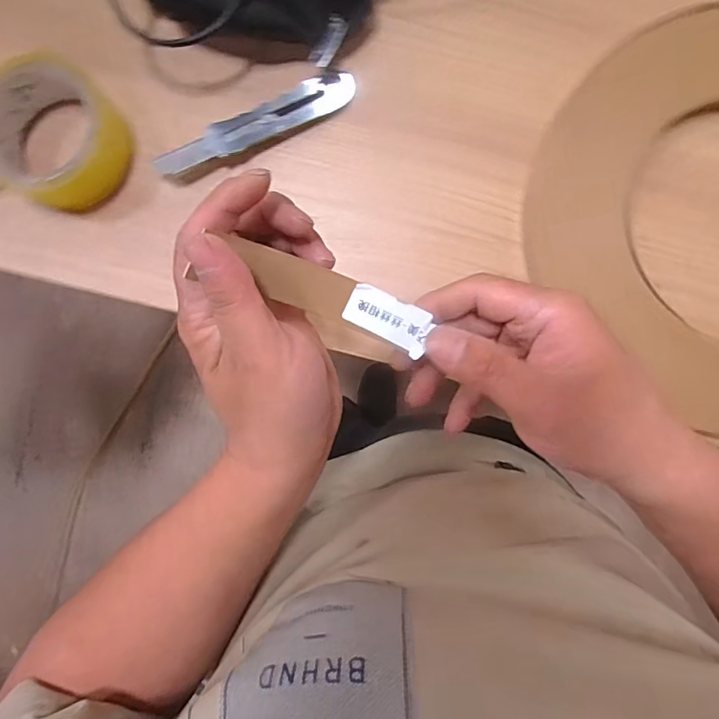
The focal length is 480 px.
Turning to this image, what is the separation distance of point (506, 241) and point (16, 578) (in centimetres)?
144.8

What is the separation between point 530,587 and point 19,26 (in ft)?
1.806

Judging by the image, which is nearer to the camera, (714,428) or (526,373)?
(526,373)

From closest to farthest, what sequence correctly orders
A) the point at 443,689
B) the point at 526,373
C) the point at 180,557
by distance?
the point at 443,689 < the point at 526,373 < the point at 180,557

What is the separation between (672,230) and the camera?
1.243ft

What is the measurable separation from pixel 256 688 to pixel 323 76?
1.284ft

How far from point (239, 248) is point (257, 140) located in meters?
0.205

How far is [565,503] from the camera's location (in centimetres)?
31.8

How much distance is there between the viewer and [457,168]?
0.374 m

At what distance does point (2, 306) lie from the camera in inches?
49.70

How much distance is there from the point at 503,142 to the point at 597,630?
323 millimetres

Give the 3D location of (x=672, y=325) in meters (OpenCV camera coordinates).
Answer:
(0.227, -0.027, 0.361)

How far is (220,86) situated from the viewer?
1.204 feet

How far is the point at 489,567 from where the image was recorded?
0.808ft

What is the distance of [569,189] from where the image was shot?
373 mm

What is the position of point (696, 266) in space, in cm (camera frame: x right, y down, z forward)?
(26.2, -7.4, 38.4)

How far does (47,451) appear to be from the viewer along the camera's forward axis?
1249 millimetres

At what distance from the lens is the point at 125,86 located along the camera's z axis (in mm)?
358

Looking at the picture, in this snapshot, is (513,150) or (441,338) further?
(513,150)

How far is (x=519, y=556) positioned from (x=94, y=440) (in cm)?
125.9

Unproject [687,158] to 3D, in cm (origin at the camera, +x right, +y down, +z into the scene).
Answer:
(24.9, -15.4, 36.9)

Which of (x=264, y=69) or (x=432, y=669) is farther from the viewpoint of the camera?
(x=264, y=69)

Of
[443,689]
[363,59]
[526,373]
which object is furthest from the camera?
[363,59]
